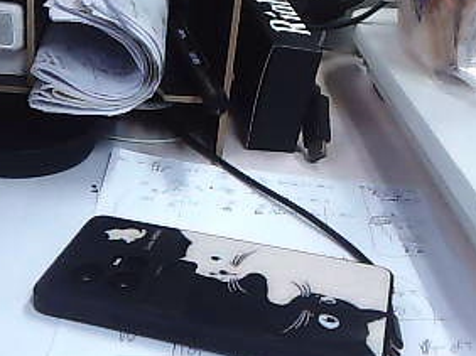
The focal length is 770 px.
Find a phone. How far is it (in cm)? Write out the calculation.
Location: (216, 297)
Edges: (52, 265), (398, 331)
Apparent size = √((398 − 52)² + (331 − 265)²) = 352 px
True size ≈ 17.0 cm
Depth = focal length × true size ÷ apparent size = 770 × 17.0 ÷ 352 = 37.2 cm
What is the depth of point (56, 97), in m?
0.469
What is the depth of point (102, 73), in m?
0.475
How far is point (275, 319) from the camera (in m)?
0.354
